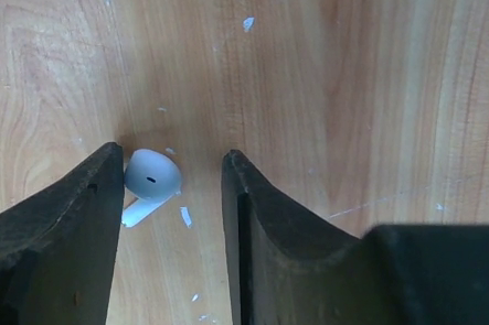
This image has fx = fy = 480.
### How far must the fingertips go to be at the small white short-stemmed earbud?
about 10 millimetres

